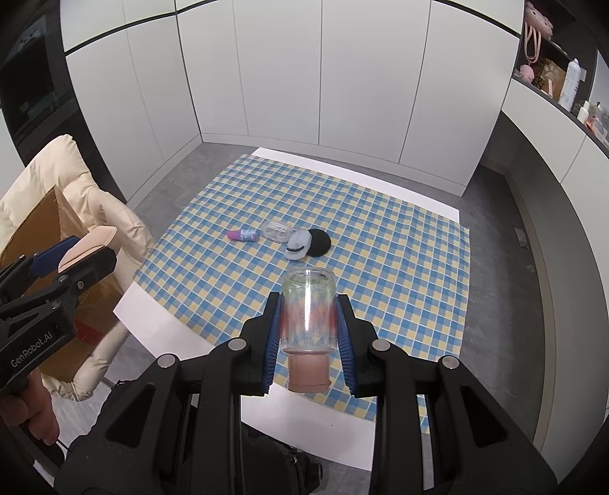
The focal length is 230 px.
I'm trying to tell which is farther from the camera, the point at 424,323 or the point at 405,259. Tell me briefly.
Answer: My answer is the point at 405,259.
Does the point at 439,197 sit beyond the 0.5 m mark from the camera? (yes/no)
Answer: Yes.
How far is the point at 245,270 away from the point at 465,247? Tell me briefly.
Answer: Straight line: 0.44 m.
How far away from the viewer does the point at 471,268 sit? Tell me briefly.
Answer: About 0.88 m.
